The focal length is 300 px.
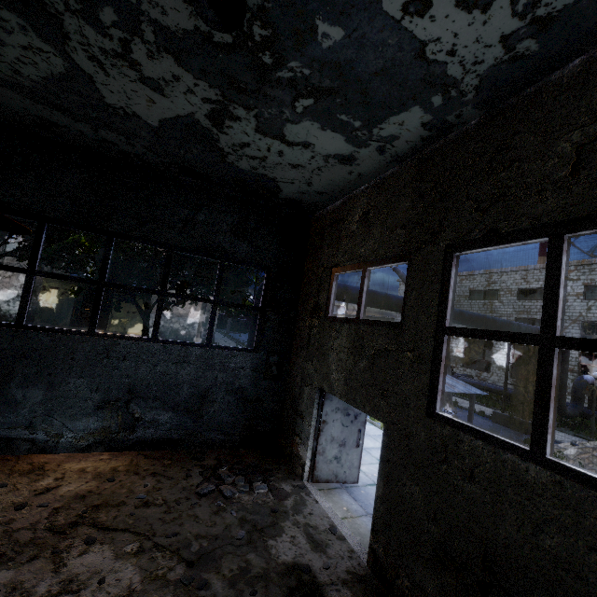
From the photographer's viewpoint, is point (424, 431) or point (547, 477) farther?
point (424, 431)

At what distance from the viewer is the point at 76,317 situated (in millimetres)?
34344

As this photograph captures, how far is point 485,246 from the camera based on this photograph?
3869mm

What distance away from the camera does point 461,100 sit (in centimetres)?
400

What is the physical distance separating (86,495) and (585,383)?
2322 cm

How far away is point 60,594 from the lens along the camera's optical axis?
11.7ft

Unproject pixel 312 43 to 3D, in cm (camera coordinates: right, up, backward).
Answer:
(17, 301, -352)

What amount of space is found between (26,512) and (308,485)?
5.08 metres

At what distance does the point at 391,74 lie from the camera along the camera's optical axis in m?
3.77

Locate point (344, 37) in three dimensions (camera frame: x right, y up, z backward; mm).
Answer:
(524, 2961, -3391)

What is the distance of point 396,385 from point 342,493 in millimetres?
3771

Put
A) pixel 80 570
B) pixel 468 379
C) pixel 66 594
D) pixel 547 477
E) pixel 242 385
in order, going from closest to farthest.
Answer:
pixel 547 477 < pixel 66 594 < pixel 80 570 < pixel 242 385 < pixel 468 379

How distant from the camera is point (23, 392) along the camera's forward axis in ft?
20.8

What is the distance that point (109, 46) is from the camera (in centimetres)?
400

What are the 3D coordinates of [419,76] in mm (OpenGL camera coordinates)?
(1512, 2785, -3736)

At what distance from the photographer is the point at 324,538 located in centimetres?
519

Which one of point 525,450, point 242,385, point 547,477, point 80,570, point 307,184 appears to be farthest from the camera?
point 242,385

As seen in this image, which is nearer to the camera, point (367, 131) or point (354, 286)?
point (367, 131)

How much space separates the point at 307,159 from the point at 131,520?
7.19 m

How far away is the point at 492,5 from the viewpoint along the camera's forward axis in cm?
285

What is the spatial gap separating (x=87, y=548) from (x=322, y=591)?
3.40 meters

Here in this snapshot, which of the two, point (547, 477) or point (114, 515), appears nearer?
point (547, 477)

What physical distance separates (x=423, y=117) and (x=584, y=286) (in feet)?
84.6
